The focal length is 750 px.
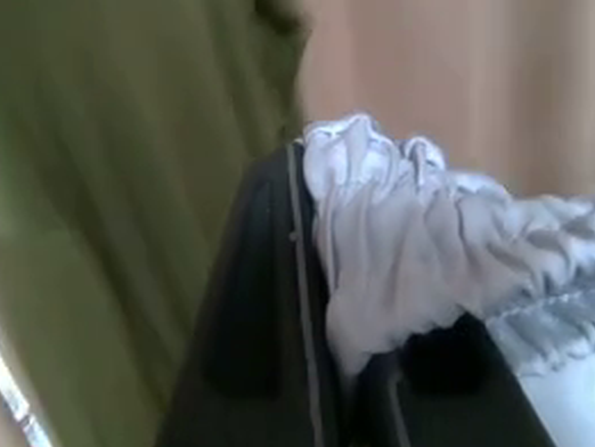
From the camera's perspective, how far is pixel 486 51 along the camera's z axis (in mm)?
745

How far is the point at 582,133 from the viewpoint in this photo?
84.6 cm

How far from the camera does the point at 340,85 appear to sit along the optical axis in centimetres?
70.6

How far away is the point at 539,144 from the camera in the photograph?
0.835 m

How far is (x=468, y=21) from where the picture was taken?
2.363 feet

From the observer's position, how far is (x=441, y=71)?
739 millimetres

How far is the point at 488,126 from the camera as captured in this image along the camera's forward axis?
798 millimetres
